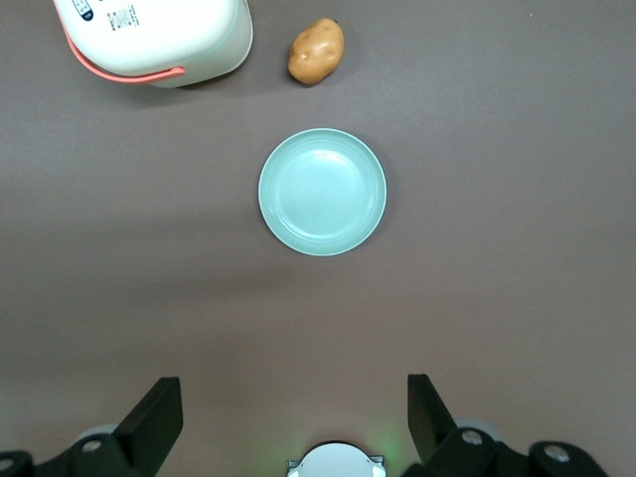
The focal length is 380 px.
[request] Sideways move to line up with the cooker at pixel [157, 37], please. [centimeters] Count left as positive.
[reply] +16.8
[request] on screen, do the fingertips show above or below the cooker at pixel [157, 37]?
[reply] below
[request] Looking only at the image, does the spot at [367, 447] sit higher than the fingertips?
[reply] no
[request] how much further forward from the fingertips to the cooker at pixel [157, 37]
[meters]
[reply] 0.282
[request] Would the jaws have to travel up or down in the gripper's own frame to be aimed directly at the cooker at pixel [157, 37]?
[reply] up
